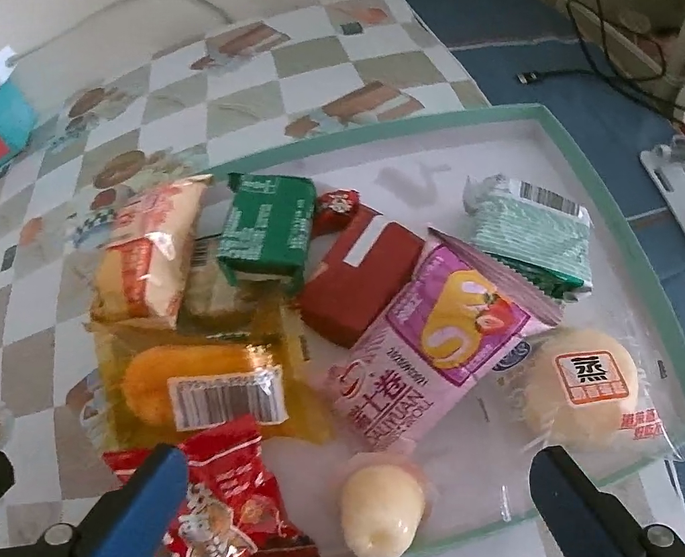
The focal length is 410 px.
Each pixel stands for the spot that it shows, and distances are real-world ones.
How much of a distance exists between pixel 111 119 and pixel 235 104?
147 millimetres

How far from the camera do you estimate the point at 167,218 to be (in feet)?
0.650

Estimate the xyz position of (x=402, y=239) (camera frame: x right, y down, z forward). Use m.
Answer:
(0.030, -0.020, 0.205)

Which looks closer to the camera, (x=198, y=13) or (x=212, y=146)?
(x=212, y=146)

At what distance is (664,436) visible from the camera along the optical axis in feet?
0.408

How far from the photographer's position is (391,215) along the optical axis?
0.811ft

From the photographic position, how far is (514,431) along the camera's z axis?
5.90 inches

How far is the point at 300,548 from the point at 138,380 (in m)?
0.106

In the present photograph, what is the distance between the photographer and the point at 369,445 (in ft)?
0.550

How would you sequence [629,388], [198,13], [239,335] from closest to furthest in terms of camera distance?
[629,388]
[239,335]
[198,13]

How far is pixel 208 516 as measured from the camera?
0.430 feet

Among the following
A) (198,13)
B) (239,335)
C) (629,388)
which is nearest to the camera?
(629,388)

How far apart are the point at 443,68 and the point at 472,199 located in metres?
0.180

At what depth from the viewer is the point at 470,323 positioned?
0.148 meters

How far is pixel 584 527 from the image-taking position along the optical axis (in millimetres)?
64

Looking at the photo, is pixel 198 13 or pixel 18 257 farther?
pixel 198 13

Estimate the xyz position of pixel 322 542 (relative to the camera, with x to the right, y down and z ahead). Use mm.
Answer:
(-10, 123, 165)

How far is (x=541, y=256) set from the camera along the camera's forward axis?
17.1 cm

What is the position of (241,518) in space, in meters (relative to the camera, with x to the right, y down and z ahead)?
(-0.043, 0.098, 0.146)

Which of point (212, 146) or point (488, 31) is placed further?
point (488, 31)

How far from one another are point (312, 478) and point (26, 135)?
511 mm

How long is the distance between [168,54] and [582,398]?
496 mm

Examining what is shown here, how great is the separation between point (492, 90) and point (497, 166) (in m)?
0.094
